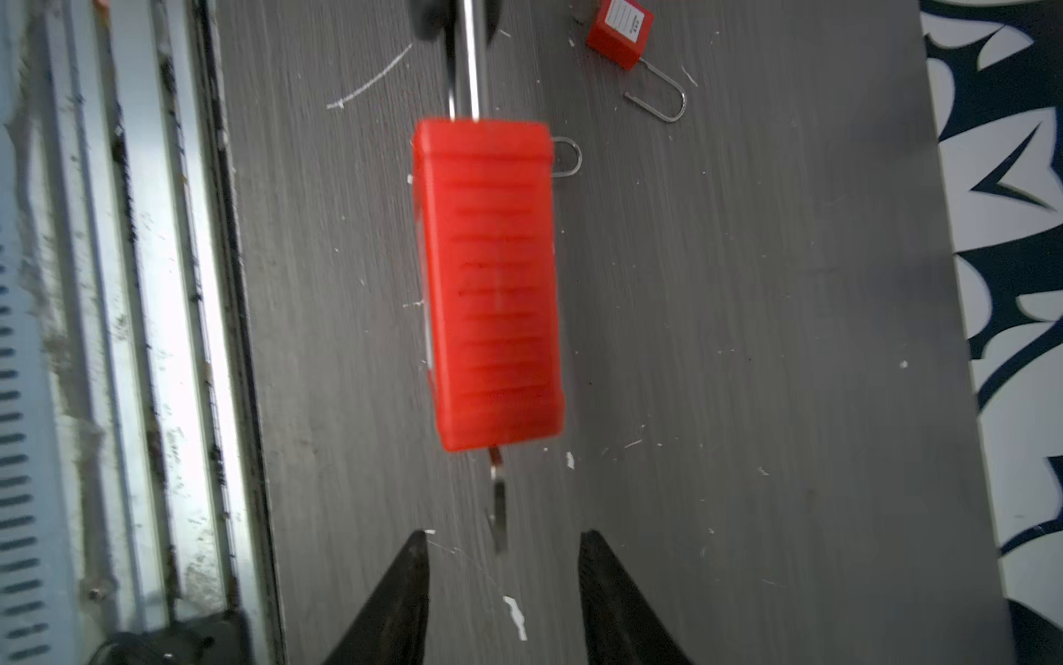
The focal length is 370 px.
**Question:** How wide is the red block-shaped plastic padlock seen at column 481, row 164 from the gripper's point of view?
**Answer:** 2.0 cm

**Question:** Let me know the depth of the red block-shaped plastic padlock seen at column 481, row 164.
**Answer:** 5.3 cm

